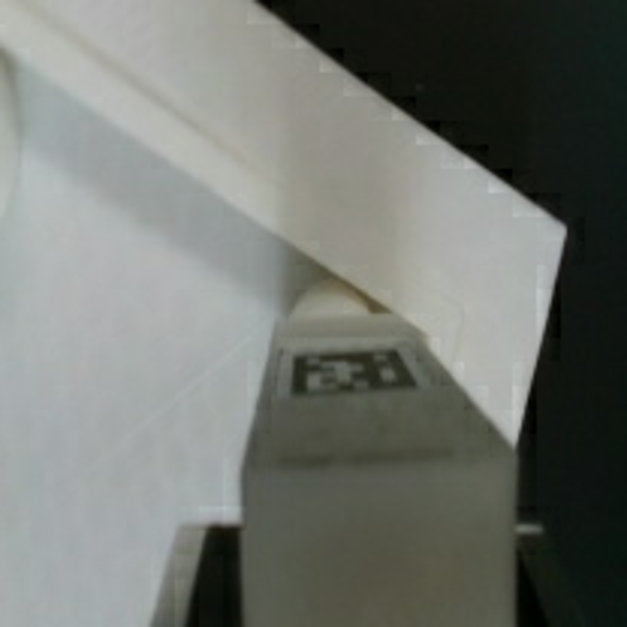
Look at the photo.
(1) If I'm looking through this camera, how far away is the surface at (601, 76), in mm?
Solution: 142 millimetres
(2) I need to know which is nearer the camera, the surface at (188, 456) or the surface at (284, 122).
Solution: the surface at (284, 122)
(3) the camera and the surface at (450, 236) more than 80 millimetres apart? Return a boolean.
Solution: true
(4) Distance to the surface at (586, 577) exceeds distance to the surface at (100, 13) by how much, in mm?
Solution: 46 millimetres
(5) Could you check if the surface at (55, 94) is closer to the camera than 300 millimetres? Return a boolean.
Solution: true
